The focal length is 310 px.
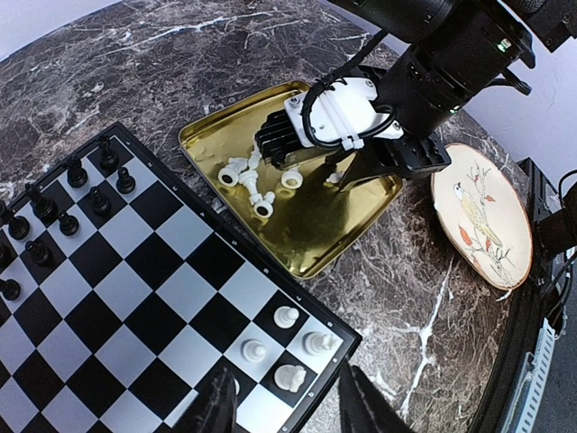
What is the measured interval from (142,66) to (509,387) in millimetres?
570

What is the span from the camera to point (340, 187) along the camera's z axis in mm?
290

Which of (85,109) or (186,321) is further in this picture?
(85,109)

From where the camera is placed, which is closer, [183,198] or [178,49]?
[183,198]

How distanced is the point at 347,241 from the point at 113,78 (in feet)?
0.991

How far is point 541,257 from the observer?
1.164 ft

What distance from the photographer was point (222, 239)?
0.752ft

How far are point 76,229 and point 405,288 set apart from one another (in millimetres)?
288

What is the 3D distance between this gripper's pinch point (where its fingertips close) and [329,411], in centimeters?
15.5

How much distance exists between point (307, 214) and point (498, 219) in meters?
0.278

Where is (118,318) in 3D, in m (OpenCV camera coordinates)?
(-0.110, 0.068, 0.182)

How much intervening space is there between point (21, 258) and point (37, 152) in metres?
0.113

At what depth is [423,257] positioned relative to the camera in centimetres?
29.6

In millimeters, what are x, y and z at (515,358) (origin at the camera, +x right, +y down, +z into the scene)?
(284, 171, 273)

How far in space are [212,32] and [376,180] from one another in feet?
0.962

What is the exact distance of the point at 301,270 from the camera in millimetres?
251

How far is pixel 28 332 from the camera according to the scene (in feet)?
0.509

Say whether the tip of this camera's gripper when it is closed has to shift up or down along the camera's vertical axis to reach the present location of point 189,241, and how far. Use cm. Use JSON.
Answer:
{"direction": "up", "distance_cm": 3.7}

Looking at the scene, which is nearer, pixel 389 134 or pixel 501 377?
pixel 389 134

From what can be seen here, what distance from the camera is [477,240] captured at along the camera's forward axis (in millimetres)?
318

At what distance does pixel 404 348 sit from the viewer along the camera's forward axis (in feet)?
0.809

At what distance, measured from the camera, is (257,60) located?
1.173 ft

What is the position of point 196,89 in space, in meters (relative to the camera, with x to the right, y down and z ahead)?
(-0.091, -0.138, 0.309)

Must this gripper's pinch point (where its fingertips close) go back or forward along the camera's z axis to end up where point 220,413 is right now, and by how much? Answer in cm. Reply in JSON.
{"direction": "back", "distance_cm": 2.6}

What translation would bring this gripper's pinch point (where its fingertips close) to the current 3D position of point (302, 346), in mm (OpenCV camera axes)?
(13, 39, 117)

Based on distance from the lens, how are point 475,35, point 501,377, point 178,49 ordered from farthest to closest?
1. point 178,49
2. point 501,377
3. point 475,35

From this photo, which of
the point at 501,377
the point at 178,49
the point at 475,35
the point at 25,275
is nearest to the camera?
the point at 475,35
